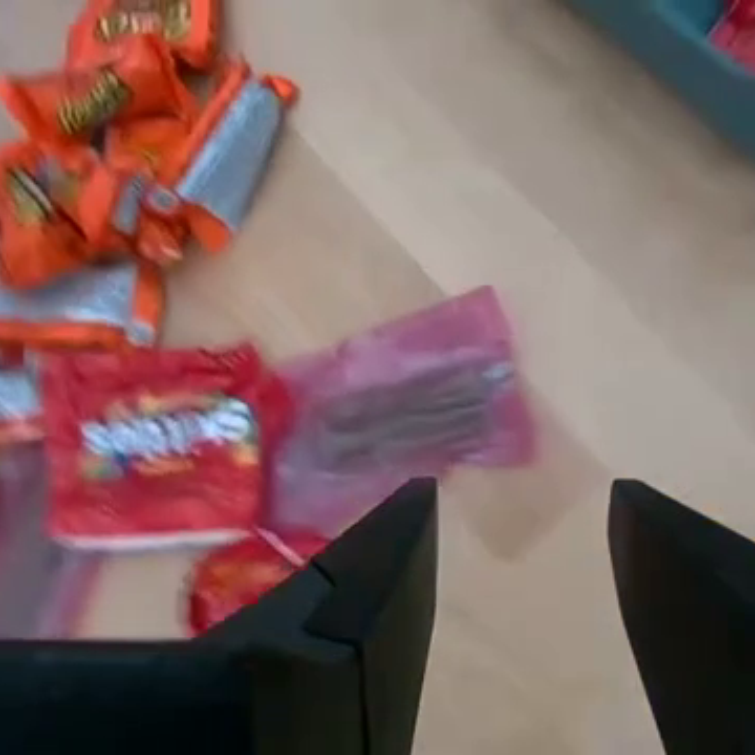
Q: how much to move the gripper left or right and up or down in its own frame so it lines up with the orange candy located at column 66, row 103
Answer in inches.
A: To center the orange candy located at column 66, row 103 on the tool axis, the gripper moves 6.6 in left and 2.6 in up.
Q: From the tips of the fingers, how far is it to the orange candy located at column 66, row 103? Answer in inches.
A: approx 10.3 in
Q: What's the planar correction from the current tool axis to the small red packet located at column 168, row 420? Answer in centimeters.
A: It's 11.9 cm left and 4.5 cm down in the gripper's frame.
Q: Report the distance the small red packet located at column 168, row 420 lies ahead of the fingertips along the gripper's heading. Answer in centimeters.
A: Close to 13.1 cm.
